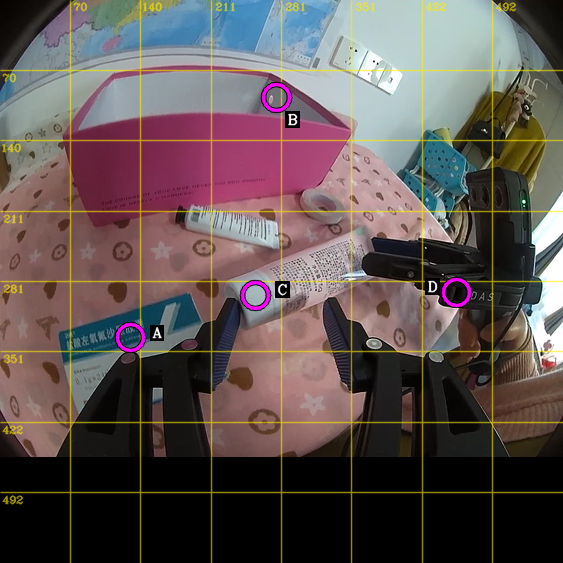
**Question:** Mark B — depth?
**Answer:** approximately 12.7 in

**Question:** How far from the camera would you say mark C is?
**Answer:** approximately 4.5 in

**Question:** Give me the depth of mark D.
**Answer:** approximately 4.1 in

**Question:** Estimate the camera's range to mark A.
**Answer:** approximately 4.2 in

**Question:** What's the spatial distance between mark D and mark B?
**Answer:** approximately 15.3 in

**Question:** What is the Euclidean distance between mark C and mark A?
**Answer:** approximately 3.5 in

